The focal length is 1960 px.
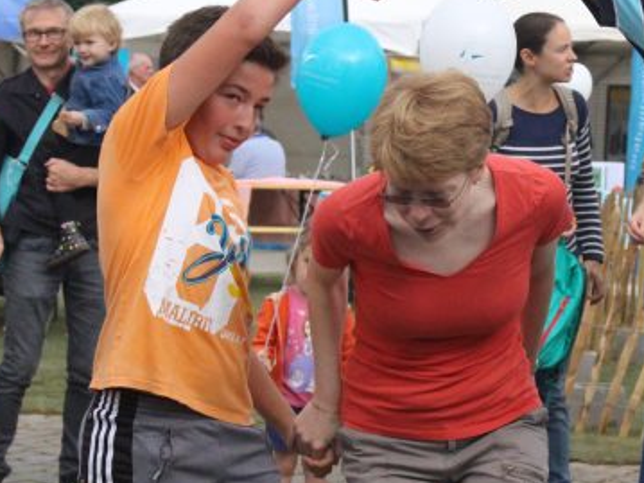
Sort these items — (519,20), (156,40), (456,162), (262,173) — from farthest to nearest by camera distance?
1. (156,40)
2. (262,173)
3. (519,20)
4. (456,162)

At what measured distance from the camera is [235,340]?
4.08m

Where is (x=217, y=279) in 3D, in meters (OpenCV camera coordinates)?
(-0.21, 0.08, 4.03)

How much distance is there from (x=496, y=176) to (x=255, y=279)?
47.8 feet

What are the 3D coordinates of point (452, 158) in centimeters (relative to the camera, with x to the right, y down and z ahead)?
(26, -16, 389)

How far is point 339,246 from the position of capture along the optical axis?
4133mm

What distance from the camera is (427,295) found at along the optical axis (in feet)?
13.4

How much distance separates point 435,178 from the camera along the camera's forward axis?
3.91 metres

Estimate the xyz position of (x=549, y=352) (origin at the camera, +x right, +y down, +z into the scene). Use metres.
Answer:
(0.81, 0.40, 6.99)

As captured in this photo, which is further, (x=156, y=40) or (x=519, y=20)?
(x=156, y=40)

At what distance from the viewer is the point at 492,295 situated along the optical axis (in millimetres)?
4125

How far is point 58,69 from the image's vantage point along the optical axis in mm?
7737

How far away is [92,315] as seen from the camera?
7.75m

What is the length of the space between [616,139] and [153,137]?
25.3 metres

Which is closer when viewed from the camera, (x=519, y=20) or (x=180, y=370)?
(x=180, y=370)

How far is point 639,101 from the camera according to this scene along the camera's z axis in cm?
1773

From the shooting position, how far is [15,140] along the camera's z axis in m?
7.83

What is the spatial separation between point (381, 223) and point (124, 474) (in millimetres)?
731

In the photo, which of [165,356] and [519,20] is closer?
[165,356]

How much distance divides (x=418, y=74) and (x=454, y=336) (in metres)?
0.56

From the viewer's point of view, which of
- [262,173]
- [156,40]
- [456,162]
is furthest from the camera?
[156,40]

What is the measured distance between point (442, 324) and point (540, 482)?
0.44 meters

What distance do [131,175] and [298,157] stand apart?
2363 cm
